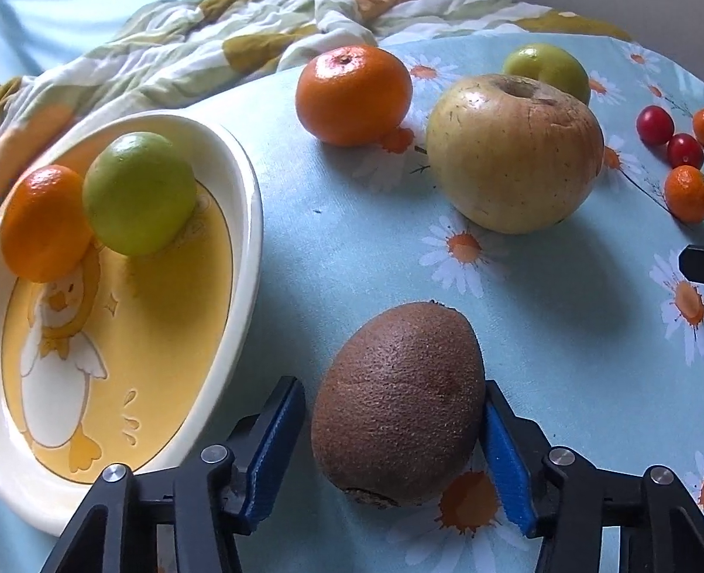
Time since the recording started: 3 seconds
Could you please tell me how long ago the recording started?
3 seconds ago
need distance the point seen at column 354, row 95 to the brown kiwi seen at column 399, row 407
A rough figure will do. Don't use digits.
thirteen centimetres
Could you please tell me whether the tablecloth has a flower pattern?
Yes, it does.
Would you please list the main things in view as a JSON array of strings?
["kiwi", "yellowish apple", "orange citrus fruits", "green round fruits", "small red fruits", "plate with a bird design", "floral tablecloth", "patterned fabric", "gripper jaws"]
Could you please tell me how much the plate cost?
I'm sorry, but the plate's price can't be told from the photo.
